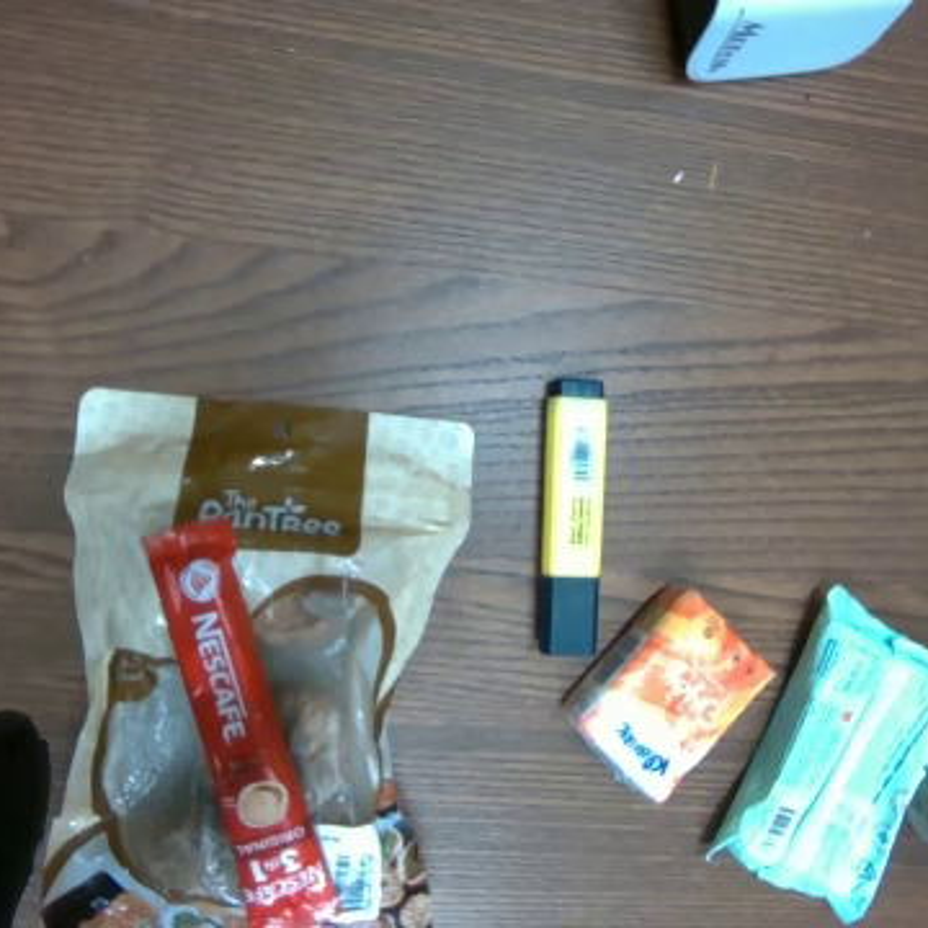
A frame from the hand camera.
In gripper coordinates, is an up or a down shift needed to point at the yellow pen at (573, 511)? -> down
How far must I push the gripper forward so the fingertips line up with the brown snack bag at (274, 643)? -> about 185 millimetres
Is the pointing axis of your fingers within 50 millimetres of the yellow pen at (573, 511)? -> no
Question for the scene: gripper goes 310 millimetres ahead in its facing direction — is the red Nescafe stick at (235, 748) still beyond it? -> no
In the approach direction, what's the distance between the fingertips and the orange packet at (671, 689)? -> about 199 millimetres
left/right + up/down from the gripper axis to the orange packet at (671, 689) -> right by 79 millimetres; down by 163 millimetres
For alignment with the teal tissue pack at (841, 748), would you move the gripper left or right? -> right
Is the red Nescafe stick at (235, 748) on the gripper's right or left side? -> left
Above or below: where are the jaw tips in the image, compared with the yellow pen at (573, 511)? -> below
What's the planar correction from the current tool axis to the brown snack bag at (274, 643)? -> left by 78 millimetres; down by 129 millimetres
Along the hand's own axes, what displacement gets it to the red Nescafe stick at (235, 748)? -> left by 89 millimetres; down by 154 millimetres; forward by 156 millimetres
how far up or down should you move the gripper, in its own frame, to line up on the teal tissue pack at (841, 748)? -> down by 198 millimetres
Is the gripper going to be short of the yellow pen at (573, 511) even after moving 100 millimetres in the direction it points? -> yes
